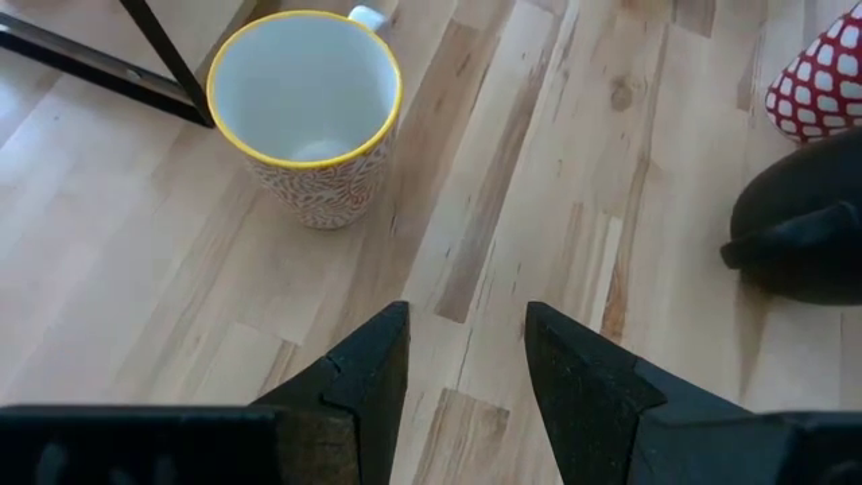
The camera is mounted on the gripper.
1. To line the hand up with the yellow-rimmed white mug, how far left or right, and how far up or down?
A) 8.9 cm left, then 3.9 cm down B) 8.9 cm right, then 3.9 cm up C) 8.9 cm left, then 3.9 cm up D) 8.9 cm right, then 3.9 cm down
C
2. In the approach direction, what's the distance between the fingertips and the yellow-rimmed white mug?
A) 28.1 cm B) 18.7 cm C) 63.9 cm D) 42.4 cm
B
